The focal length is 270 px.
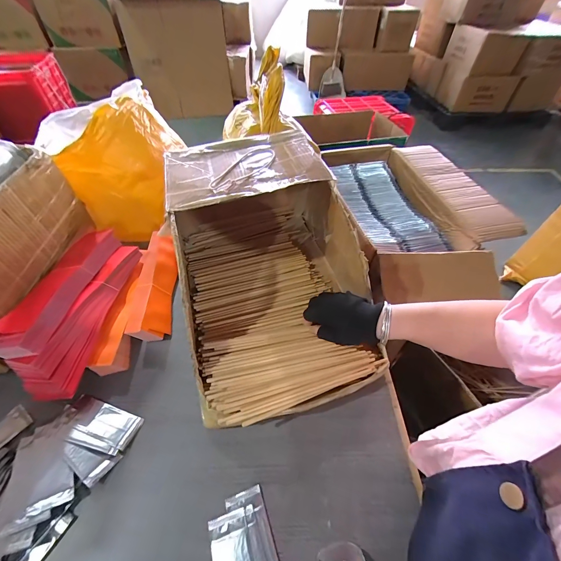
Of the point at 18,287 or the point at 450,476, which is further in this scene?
the point at 18,287

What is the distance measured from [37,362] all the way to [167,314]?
0.661ft

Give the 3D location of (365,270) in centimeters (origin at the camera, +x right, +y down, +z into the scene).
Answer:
(14.5, -1.7, 47.0)

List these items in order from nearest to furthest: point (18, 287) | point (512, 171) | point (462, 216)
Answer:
point (18, 287)
point (462, 216)
point (512, 171)

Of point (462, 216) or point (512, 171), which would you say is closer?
point (462, 216)

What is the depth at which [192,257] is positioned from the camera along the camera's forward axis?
62.7cm

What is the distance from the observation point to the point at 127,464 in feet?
1.286

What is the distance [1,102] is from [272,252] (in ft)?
6.349

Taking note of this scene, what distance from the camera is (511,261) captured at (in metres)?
1.425

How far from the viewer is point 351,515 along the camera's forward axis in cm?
36.0

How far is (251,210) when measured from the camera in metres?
0.697

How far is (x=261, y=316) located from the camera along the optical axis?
1.656 feet

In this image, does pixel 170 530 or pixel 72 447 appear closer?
pixel 170 530

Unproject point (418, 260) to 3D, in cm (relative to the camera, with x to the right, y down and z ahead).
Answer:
(30.3, -4.5, 60.4)

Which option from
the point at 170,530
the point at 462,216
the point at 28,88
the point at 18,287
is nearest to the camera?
the point at 170,530

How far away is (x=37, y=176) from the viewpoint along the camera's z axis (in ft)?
1.769

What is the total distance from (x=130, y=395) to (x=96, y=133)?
61.0 centimetres

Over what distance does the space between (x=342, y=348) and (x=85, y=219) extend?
26.15 inches

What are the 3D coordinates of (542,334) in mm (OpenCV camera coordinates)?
(259, 54, 271)

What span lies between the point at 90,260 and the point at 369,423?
0.591 m

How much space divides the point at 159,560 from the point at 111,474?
12.5cm

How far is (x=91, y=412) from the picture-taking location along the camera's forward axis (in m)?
0.433

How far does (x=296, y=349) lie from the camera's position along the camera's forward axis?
1.455ft
